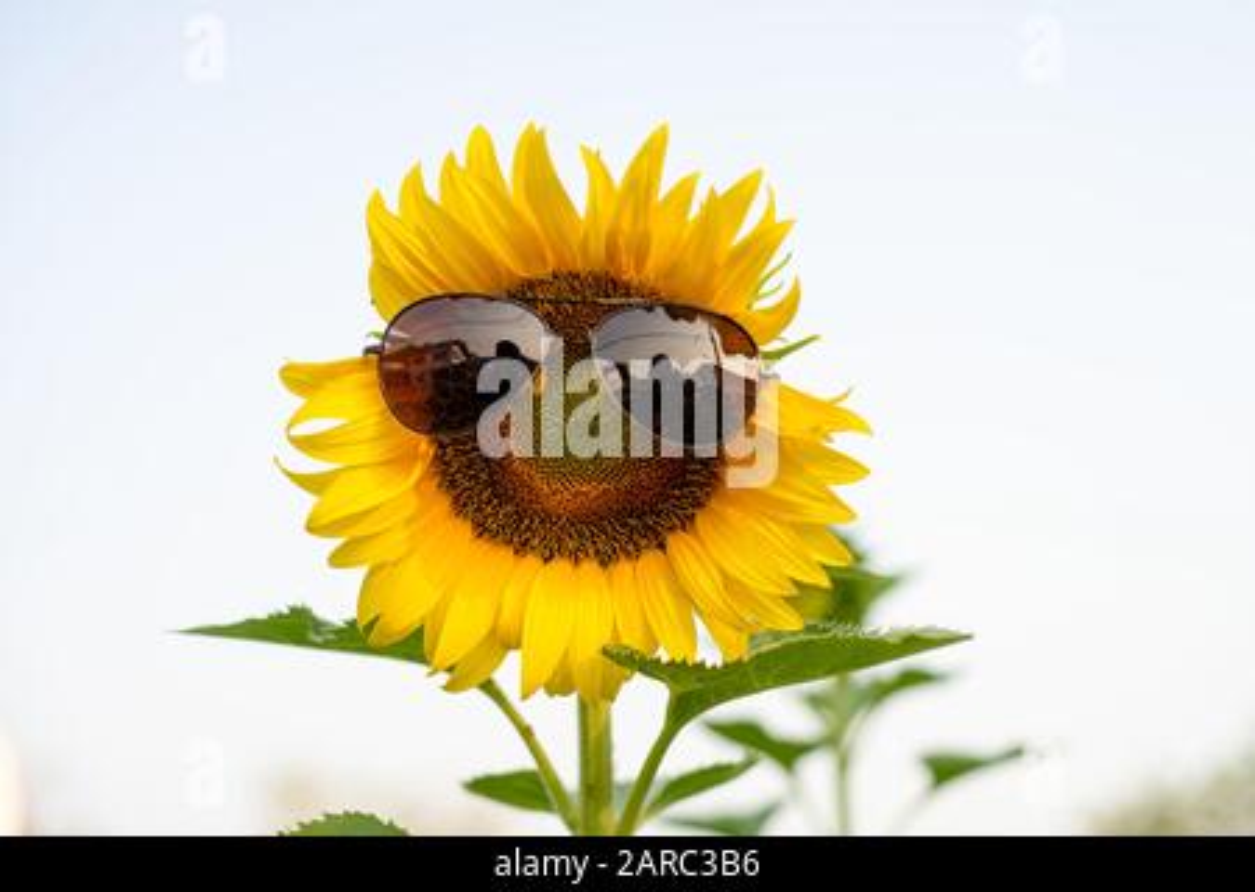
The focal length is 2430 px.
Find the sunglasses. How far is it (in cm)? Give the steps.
Pixel: (614, 338)
Opposite edges: (369, 352), (757, 372)
Size in pixels = sqrt((757 - 369)^2 + (372 - 352)^2) = 389 px
Physical size: about 13.7 cm
Depth = focal length * physical size / size in pixels = 2430 * 13.7 / 389 = 85.6 cm
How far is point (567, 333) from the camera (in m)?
0.903
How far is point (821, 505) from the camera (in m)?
0.871
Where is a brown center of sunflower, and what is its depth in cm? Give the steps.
Pixel: (570, 480)
Opposite edges: (564, 274), (581, 558)
Size in pixels = sqrt((581 - 564)^2 + (558 - 274)^2) = 285 px
Physical size: about 11.0 cm
Depth = focal length * physical size / size in pixels = 2430 * 11.0 / 285 = 93.8 cm
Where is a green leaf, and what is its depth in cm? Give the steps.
Pixel: (779, 664)
Opposite edges: (614, 662), (966, 636)
Size in pixels = sqrt((966 - 614)^2 + (662 - 636)^2) = 353 px
Physical size: about 11.9 cm
Depth = focal length * physical size / size in pixels = 2430 * 11.9 / 353 = 81.9 cm
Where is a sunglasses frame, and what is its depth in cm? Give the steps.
Pixel: (553, 333)
Opposite edges: (363, 349), (737, 321)
Size in pixels = sqrt((737 - 363)^2 + (349 - 321)^2) = 375 px
Physical size: about 13.3 cm
Depth = focal length * physical size / size in pixels = 2430 * 13.3 / 375 = 86.2 cm
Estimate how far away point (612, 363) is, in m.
0.873
